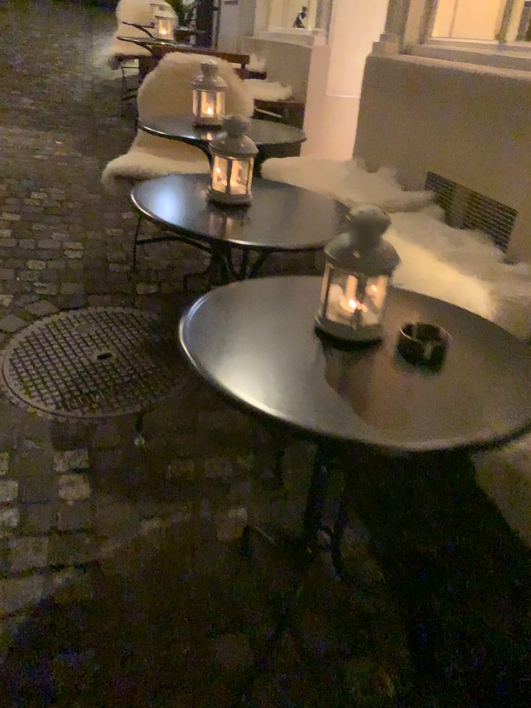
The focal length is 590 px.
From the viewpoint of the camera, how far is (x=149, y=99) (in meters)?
2.64

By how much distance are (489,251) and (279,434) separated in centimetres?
85

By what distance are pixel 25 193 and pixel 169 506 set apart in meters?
2.42

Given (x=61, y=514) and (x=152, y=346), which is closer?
(x=61, y=514)

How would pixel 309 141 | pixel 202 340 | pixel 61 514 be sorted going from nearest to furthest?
pixel 202 340 → pixel 61 514 → pixel 309 141

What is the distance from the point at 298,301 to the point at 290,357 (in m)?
0.22

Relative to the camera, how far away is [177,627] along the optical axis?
4.32ft

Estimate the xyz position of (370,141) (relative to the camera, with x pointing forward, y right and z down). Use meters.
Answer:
(2.60, 0.47, -0.91)

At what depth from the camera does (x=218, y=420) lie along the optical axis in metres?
1.94

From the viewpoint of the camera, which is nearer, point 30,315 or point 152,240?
point 30,315

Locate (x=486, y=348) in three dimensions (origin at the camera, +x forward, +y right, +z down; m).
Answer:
(0.98, 0.37, 0.00)

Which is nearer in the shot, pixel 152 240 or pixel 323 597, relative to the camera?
pixel 323 597

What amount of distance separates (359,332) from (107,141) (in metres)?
4.12

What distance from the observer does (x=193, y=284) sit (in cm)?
264

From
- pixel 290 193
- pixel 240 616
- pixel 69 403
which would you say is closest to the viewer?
pixel 240 616

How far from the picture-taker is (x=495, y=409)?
80 centimetres

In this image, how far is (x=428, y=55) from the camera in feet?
7.34

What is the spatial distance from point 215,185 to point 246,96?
1400mm

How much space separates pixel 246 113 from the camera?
2.63 metres

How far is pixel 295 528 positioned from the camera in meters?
1.52

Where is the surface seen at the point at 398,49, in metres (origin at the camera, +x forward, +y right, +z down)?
(2.42, 0.55, -1.22)

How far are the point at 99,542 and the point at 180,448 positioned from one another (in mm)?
398

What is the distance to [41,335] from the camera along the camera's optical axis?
7.39 ft
